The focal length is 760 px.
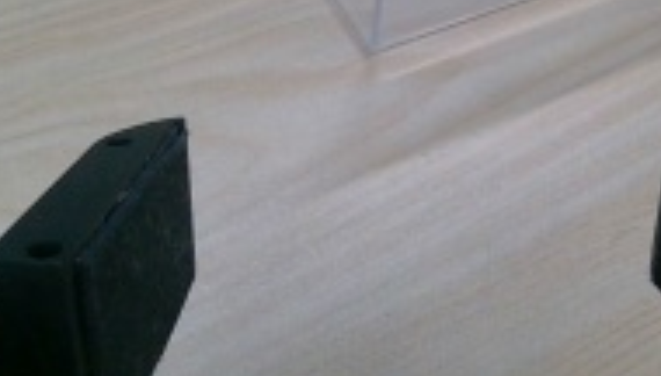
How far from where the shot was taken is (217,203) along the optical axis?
0.560ft

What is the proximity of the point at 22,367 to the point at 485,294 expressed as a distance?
107 millimetres

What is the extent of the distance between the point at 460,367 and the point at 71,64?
118 millimetres

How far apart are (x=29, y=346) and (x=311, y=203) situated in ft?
0.331

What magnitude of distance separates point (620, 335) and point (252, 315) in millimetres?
78

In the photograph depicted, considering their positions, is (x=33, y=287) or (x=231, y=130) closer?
(x=33, y=287)

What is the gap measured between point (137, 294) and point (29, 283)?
0.050 ft

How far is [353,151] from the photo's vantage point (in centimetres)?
17.9

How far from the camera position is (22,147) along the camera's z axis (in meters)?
0.177

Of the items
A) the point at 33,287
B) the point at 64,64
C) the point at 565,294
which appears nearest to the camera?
the point at 33,287

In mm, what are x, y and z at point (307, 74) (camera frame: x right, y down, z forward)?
(-5, -28, 190)

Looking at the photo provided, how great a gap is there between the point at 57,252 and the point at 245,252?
0.091 metres

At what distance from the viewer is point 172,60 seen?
19.1 cm

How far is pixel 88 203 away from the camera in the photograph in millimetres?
83

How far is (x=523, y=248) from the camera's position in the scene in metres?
0.167

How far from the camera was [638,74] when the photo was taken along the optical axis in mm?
193

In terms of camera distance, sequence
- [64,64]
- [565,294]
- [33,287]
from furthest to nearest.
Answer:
1. [64,64]
2. [565,294]
3. [33,287]

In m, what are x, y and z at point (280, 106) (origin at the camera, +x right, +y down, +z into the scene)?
(-0.012, -0.020, 0.185)

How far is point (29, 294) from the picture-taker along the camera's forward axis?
73 mm

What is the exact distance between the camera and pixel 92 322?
74mm

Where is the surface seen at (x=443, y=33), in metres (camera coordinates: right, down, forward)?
(0.030, -0.041, 0.198)
